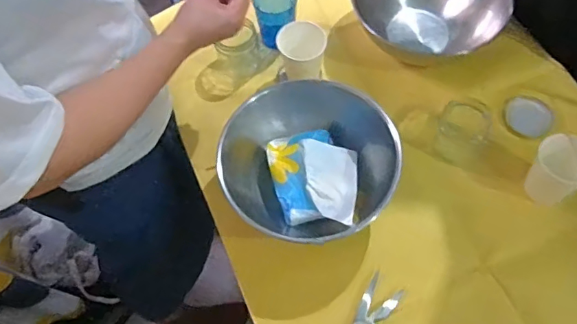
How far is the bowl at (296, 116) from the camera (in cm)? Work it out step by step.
Endpoints: (215, 160), (402, 160)
True span ≈ 26.1 cm
Apparent span = 402 − 215 = 187 px
Focal length ≈ 500 px
Depth = focal length × true span ÷ apparent span = 500 × 26.1 ÷ 187 = 69.8 cm
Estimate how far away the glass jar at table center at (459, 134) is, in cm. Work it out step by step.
Endpoints: (471, 104), (451, 164)
True span ≈ 9.0 cm
Apparent span = √((471 − 451)² + (164 − 104)²) = 63 px
Depth = focal length × true span ÷ apparent span = 500 × 9.0 ÷ 63 = 71.4 cm
